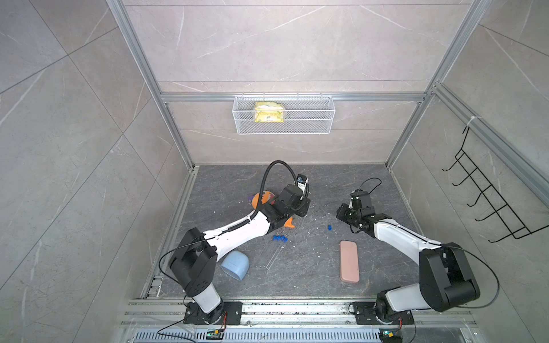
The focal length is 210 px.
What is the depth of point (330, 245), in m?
0.922
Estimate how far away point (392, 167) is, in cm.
125.8
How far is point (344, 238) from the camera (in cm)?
94.3
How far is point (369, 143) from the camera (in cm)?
116.5
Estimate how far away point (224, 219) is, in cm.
100.3
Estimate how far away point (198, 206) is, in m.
1.057
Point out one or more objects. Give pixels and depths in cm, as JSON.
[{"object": "white wire basket", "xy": [318, 117], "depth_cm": 90.3}, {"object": "pink rectangular case", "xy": [348, 253], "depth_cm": 87.1}]
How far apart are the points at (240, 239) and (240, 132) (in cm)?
59.5
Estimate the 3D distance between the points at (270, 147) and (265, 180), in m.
0.578
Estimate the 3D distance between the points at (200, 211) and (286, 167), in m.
0.574
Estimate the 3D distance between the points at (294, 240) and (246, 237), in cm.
44.6
